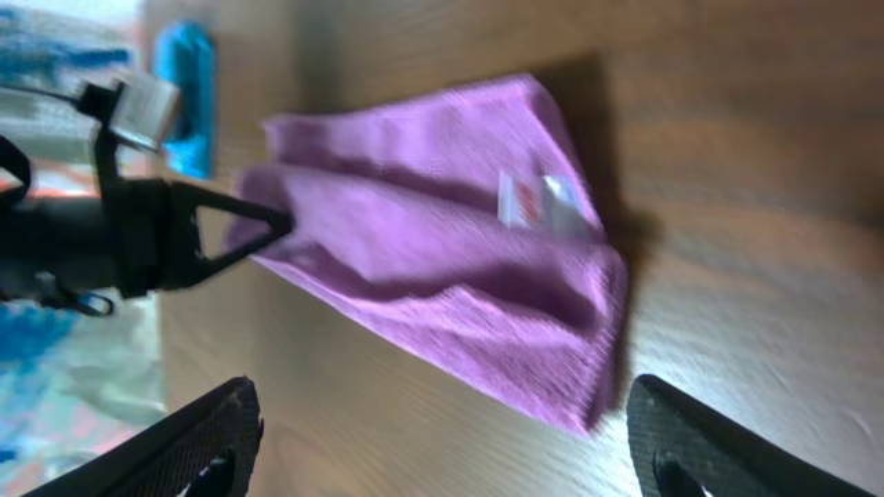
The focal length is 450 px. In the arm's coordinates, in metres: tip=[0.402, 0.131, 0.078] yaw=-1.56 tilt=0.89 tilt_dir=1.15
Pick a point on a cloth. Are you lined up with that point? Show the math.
Cloth: pixel (489, 296)
Spot straight below the gripper: (631, 332)
Gap right in the image ≈ -0.055 m
Gap up in the image ≈ 0.005 m
Image right, in the arm's axes = (cos(yaw), sin(yaw)) = (cos(-1.56), sin(-1.56)) = (0.011, -1.000)
Image up, in the arm's axes = (-sin(yaw), cos(yaw)) = (1.000, 0.011)
Move = gap right × image right + gap up × image up = -0.055 × (0.011, -1.000) + 0.005 × (1.000, 0.011) = (0.004, 0.055) m
Target = tip + move = (0.402, 0.131) + (0.004, 0.055) = (0.406, 0.186) m
Length of the move = √(0.004² + 0.055²) = 0.055 m
Lined up (within 0.02 m)? 0.055 ≥ 0.02, so no
